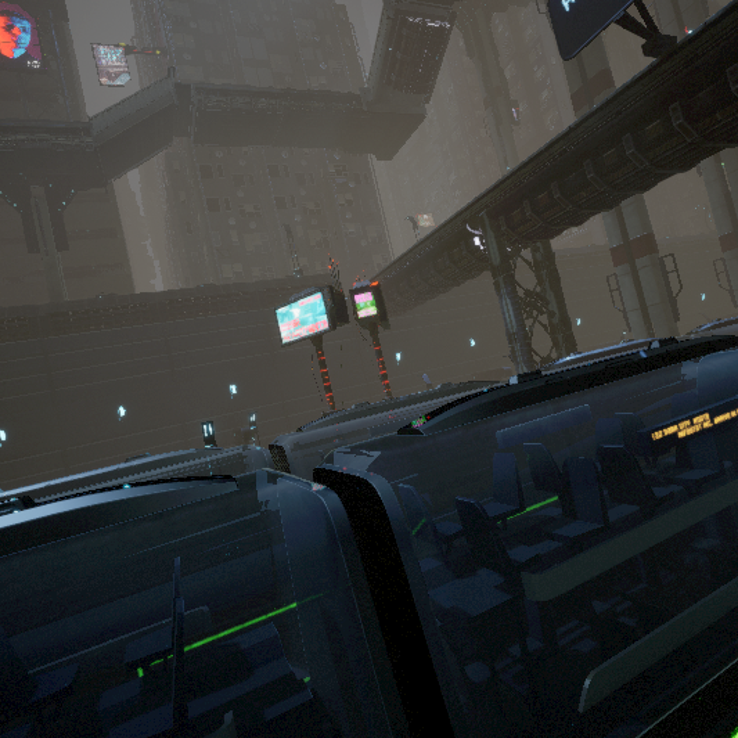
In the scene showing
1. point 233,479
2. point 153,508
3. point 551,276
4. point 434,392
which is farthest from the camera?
point 551,276

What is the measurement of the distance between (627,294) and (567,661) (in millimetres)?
23470

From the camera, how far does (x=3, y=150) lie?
24118mm

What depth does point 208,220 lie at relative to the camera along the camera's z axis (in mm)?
36513

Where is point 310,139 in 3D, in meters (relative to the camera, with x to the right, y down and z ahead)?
(-4.77, -18.57, 35.65)

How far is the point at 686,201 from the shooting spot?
71.0 metres

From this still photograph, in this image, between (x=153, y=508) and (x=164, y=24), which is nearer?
(x=153, y=508)

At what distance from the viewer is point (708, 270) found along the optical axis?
4827 centimetres

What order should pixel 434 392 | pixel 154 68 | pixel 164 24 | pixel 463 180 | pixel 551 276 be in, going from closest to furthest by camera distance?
pixel 434 392 < pixel 551 276 < pixel 164 24 < pixel 154 68 < pixel 463 180

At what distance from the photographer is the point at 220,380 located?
86.6 ft

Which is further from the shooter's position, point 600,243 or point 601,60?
point 600,243

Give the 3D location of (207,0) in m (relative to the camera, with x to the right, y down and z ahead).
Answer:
(-15.38, -34.80, 41.22)

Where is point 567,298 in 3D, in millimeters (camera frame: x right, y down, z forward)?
(16993, -6083, 39168)

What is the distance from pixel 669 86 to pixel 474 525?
1372 cm

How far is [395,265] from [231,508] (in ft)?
56.2

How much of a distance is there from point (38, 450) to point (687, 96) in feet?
97.5

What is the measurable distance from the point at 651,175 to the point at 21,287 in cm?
3841

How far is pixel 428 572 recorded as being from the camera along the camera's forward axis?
5.25 meters

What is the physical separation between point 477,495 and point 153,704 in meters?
11.6

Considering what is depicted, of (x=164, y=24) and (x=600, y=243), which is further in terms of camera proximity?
(x=600, y=243)

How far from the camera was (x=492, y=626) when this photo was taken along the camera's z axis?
6.45 meters

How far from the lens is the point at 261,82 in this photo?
4078 cm

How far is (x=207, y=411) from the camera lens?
1017 inches
